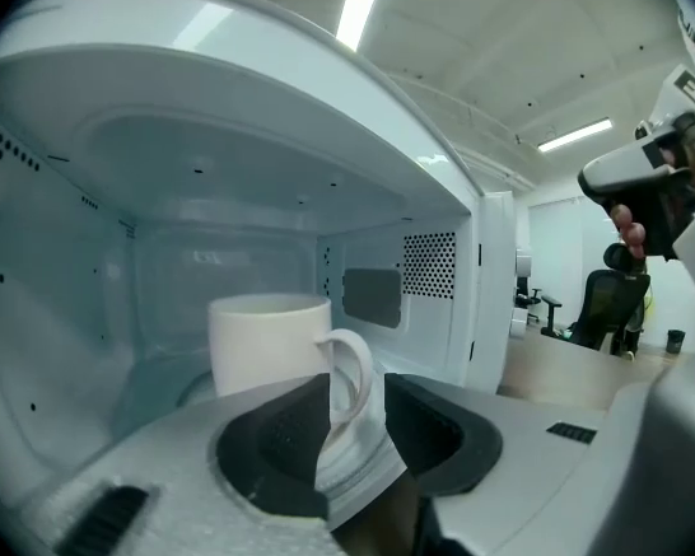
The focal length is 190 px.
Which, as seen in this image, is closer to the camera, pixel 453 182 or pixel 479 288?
pixel 453 182

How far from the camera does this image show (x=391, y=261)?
9.22 inches

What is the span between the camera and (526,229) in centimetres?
307.5

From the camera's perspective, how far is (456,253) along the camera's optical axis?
172 mm

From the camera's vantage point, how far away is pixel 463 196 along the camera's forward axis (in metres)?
0.139

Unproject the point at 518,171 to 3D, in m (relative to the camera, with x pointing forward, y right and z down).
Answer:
(2.828, 3.488, -2.245)

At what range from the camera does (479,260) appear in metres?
0.177

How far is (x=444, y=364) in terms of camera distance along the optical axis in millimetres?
189

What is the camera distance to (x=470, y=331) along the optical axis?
174mm

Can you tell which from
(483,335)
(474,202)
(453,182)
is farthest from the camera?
(483,335)

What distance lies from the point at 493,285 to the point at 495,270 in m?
0.017

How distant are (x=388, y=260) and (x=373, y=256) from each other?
0.027 metres

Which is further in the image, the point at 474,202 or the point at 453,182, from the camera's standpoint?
the point at 474,202

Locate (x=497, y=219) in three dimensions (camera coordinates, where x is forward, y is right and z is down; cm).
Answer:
(16.6, 15.6, -6.3)

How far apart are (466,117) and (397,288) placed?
11.889ft

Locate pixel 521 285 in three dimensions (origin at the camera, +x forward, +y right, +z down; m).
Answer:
(3.000, 3.444, 0.137)

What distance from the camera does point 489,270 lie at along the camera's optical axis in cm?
17.3

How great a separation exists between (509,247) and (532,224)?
15.550 ft

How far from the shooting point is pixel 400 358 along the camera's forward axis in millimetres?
232

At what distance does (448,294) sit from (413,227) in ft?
0.279

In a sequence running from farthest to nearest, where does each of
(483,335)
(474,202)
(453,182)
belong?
(483,335)
(474,202)
(453,182)

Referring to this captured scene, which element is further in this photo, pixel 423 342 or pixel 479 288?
pixel 423 342
